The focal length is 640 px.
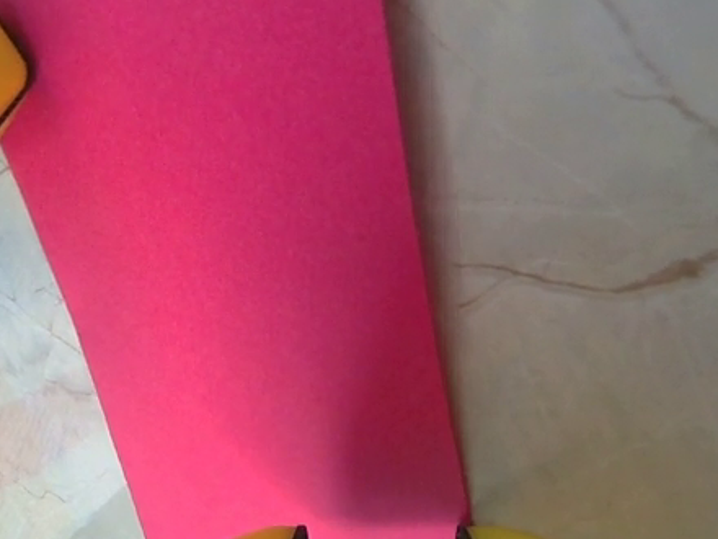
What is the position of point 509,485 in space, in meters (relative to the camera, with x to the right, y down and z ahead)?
(0.019, 0.028, 0.080)

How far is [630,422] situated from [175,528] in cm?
11.7

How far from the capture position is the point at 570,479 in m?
0.074

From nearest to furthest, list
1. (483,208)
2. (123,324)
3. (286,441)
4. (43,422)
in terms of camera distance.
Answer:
1. (483,208)
2. (286,441)
3. (123,324)
4. (43,422)

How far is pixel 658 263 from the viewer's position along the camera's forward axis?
5.9 cm

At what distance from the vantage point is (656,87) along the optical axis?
54mm

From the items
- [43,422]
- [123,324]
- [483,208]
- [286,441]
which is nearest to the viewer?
[483,208]

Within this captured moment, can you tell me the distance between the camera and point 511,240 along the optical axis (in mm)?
67

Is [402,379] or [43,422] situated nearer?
[402,379]

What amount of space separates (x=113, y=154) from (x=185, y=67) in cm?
2.6

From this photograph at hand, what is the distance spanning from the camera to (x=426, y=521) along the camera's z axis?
0.092m

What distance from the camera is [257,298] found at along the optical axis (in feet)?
0.316

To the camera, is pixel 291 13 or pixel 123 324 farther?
pixel 123 324

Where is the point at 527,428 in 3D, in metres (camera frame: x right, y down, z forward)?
(0.020, 0.019, 0.075)

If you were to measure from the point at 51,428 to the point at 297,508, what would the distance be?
0.100m

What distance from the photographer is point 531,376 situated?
0.236 feet

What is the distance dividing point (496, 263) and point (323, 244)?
0.080 ft

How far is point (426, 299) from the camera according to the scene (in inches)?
3.03

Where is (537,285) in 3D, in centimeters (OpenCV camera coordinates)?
(1.9, 0.2, 6.7)

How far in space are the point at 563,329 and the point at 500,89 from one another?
2.5cm

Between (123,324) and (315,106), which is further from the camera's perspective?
(123,324)

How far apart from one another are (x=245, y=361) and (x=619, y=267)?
0.207 ft

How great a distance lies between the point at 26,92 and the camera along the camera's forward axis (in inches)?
4.47
